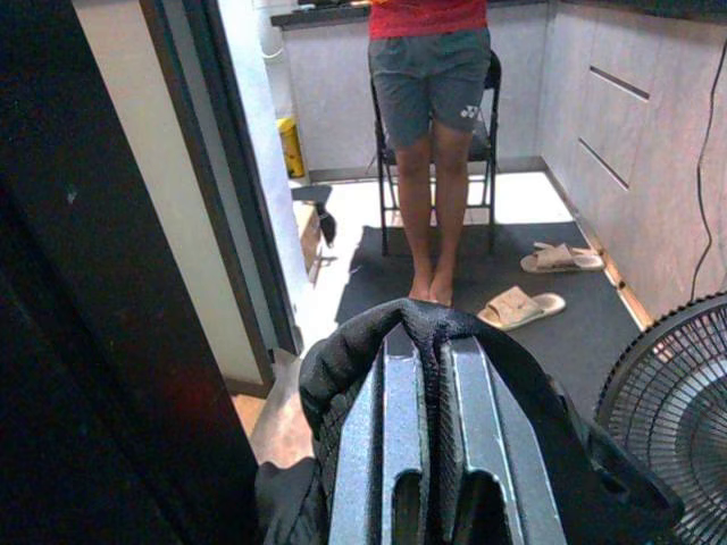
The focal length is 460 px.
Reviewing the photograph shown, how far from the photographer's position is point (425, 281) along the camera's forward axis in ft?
4.485

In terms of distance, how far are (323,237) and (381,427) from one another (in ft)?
5.004

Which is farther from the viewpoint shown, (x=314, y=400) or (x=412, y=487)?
(x=314, y=400)

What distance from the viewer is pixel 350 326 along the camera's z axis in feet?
0.423

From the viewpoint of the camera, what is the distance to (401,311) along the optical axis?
0.353 feet

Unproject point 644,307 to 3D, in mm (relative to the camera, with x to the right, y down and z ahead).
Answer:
(730, 95, 1212)

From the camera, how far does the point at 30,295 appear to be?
208 millimetres

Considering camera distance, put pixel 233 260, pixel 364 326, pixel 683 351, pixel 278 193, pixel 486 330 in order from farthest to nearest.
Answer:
pixel 278 193 > pixel 233 260 > pixel 683 351 > pixel 364 326 > pixel 486 330

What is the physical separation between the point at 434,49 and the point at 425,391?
119.6 centimetres

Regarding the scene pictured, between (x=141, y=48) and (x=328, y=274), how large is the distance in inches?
35.60

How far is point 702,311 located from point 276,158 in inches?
35.27

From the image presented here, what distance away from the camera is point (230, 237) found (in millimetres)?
894

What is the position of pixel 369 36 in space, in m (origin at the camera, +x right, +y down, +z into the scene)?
(0.007, -0.612, 1.206)

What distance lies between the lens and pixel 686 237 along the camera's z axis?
1.020 m

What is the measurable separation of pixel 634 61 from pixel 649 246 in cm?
49.2

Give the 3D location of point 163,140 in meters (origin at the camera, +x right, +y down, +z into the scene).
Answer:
(-0.363, -0.233, 0.821)

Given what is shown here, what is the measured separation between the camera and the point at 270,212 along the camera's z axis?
1068 mm

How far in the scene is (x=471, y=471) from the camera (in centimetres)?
6.4

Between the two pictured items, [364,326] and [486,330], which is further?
[364,326]

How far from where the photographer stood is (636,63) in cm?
120.8

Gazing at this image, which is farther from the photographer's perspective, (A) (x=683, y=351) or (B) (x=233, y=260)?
(B) (x=233, y=260)

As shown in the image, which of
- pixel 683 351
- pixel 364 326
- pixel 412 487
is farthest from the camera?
pixel 683 351

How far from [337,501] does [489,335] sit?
0.048 metres
